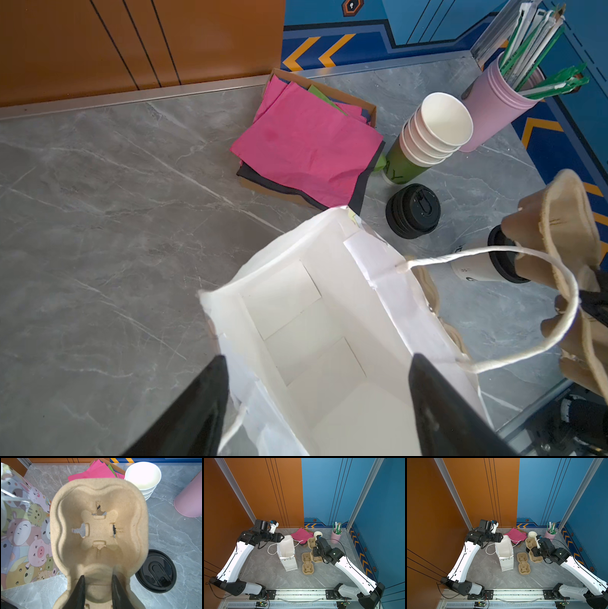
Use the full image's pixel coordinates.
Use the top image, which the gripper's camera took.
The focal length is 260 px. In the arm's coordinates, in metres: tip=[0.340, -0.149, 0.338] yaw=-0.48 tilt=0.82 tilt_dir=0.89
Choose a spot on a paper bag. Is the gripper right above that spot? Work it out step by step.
Paper bag: at (299, 316)
Spot straight below the gripper: (272, 331)
Offset right in the picture ≈ 0.043 m
Offset up in the picture ≈ 0.021 m
Picture right, in the arm's axes = (cos(yaw), sin(yaw)) = (cos(-0.48), sin(-0.48)) = (0.887, -0.462)
Picture up, in the arm's axes = (-sin(yaw), cos(yaw)) = (0.462, 0.887)
Move = offset right × picture right + offset up × picture up = 0.043 × (0.887, -0.462) + 0.021 × (0.462, 0.887) = (0.048, -0.001) m
New position = tip + move = (0.340, -0.149) + (0.048, -0.001) = (0.388, -0.150) m
Distance to move = √(0.048² + (-0.001)²) = 0.048 m
Lined up (within 0.02 m)? 0.048 ≥ 0.02, so no
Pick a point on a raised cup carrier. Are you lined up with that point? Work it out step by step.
Raised cup carrier: at (557, 226)
Spot straight below the gripper: (272, 331)
Offset right in the picture ≈ 0.265 m
Offset up in the picture ≈ 0.099 m
Picture right, in the arm's axes = (cos(yaw), sin(yaw)) = (cos(-0.48), sin(-0.48)) = (0.887, -0.462)
Picture up, in the arm's axes = (-sin(yaw), cos(yaw)) = (0.462, 0.887)
Move = offset right × picture right + offset up × picture up = 0.265 × (0.887, -0.462) + 0.099 × (0.462, 0.887) = (0.281, -0.035) m
New position = tip + move = (0.340, -0.149) + (0.281, -0.035) = (0.621, -0.184) m
Distance to move = √(0.281² + (-0.035)²) = 0.283 m
Lined up (within 0.02 m)? 0.283 ≥ 0.02, so no
